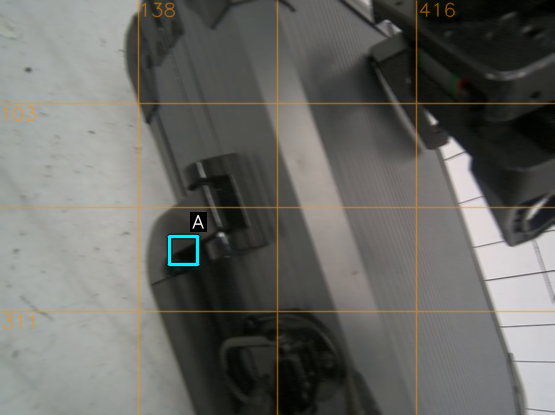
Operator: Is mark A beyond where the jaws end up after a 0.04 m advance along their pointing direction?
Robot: no
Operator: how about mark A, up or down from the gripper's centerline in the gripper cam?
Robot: For pointing at mark A, the required shift in the wrist image is up.
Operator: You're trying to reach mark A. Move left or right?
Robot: From the hand's current position, mark A is to the left.
